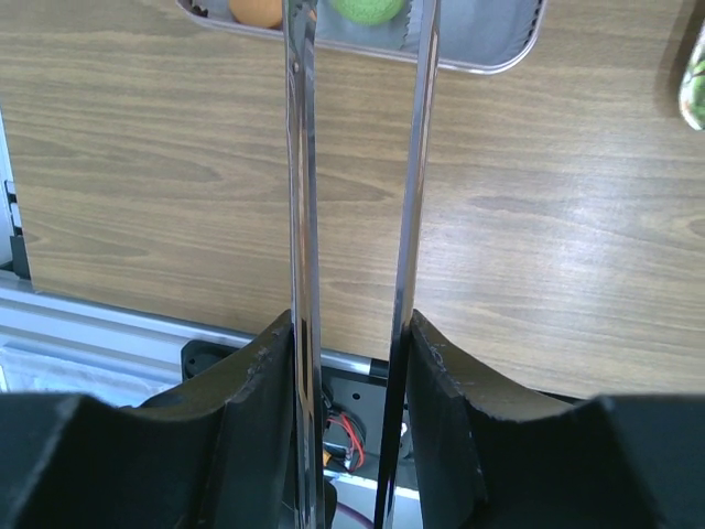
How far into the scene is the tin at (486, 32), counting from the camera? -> Approximately 240 mm
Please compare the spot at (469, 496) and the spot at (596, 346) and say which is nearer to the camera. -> The spot at (469, 496)
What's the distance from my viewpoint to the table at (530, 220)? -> Approximately 279 mm
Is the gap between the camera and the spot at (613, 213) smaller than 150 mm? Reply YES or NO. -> NO
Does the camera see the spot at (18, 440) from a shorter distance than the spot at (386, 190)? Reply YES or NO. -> YES
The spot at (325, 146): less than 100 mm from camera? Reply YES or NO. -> NO
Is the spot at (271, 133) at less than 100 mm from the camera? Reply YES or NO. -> NO
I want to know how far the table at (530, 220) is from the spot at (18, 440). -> Approximately 286 mm
